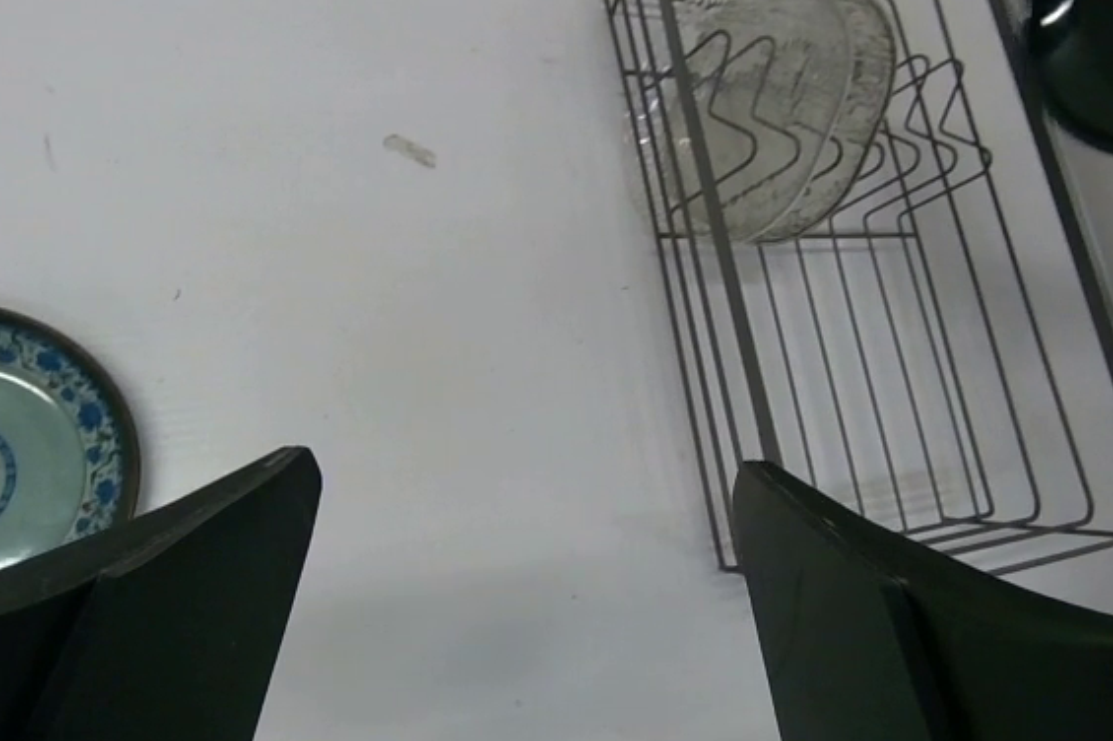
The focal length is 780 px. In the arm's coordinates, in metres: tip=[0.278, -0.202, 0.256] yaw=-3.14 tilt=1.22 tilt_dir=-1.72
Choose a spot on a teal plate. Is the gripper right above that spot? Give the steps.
Teal plate: pixel (30, 440)
Where the gripper would land: (345, 564)
Error right in the image ≈ -0.137 m
Error up in the image ≈ 0.045 m
Image right, in the arm's axes = (cos(yaw), sin(yaw)) = (cos(-3.14), sin(-3.14)) = (-1.000, -0.002)
Image up, in the arm's axes = (-sin(yaw), cos(yaw)) = (0.002, -1.000)
Move = error right × image right + error up × image up = -0.137 × (-1.000, -0.002) + 0.045 × (0.002, -1.000) = (0.137, -0.045) m
Goal = tip + move = (0.278, -0.202) + (0.137, -0.045) = (0.415, -0.247) m
Distance to move = √(0.137² + (-0.045)²) = 0.144 m
Lined up (within 0.02 m)? 0.144 ≥ 0.02, so no
